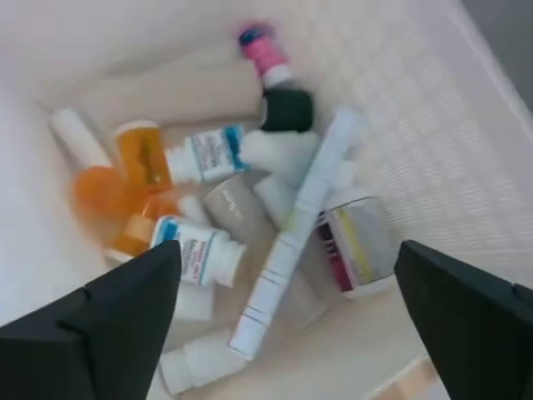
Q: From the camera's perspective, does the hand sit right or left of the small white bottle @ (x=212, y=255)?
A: right
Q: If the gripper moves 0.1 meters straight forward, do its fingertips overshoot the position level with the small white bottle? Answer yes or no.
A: no
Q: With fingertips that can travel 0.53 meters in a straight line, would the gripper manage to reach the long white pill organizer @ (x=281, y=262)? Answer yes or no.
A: yes
